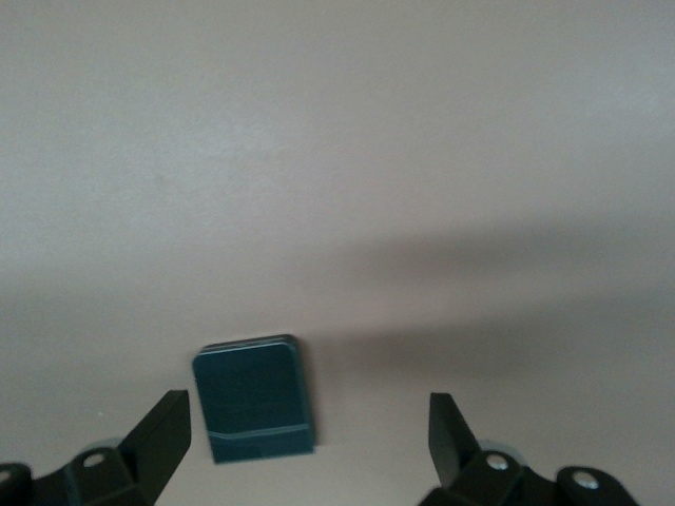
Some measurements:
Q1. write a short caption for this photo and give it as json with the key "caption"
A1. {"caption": "a small dark teal object on a plain pale surface, seen between two black gripper fingers"}

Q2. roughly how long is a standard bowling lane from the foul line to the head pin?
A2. it's 60 feet, or about 18.3 metres.

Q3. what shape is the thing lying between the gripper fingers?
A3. rectangular with rounded corners

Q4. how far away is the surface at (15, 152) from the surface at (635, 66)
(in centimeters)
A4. 40.7 cm

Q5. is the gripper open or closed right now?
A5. the gripper is open, with its two fingers spread apart.

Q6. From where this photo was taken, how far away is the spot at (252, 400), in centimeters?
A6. 27.2 cm

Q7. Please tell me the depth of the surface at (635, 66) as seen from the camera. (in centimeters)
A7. 25.1 cm

